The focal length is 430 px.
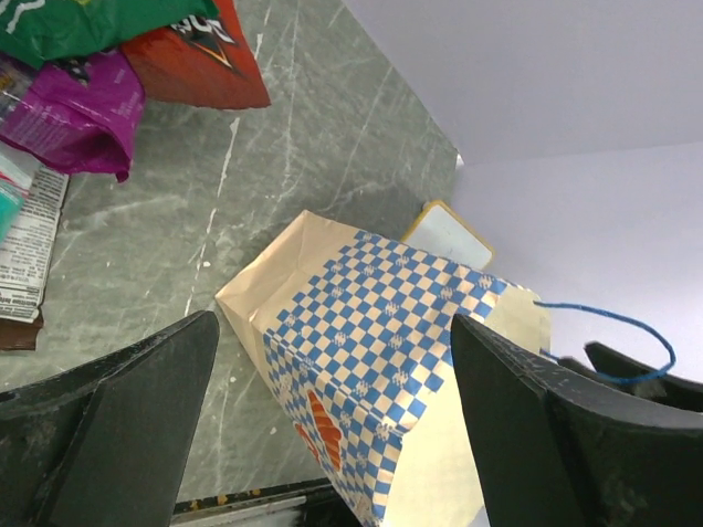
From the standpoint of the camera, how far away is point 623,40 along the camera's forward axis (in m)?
0.635

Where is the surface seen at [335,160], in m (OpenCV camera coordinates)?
(-0.024, -0.155, 0.655)

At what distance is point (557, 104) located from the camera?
2.598 feet

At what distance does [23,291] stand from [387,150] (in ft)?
1.954

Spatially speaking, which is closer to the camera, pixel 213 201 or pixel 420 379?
pixel 420 379

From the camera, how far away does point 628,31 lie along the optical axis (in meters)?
0.620

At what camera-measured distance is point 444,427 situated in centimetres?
34.3

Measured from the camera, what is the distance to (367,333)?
0.371 metres

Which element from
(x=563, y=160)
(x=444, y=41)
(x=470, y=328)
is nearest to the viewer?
(x=470, y=328)

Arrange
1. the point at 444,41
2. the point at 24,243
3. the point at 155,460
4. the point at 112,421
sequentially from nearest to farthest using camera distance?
the point at 112,421 → the point at 155,460 → the point at 24,243 → the point at 444,41

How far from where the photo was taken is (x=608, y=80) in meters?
0.712

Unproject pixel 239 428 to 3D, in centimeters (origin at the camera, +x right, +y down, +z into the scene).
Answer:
(-13.6, 20.0, 52.2)

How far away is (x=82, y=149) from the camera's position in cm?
28.5

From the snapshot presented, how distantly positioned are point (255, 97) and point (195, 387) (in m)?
0.382

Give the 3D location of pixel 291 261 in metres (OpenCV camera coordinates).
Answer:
(-0.066, -0.002, 0.477)

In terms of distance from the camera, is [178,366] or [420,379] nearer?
[178,366]

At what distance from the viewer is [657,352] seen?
29.39 inches

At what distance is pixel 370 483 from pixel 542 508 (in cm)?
28.4

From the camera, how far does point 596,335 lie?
0.807m

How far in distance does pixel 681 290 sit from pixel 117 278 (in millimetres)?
872

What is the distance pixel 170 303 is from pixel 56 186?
155 millimetres

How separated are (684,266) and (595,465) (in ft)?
2.904

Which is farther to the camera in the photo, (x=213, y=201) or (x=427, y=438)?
(x=213, y=201)
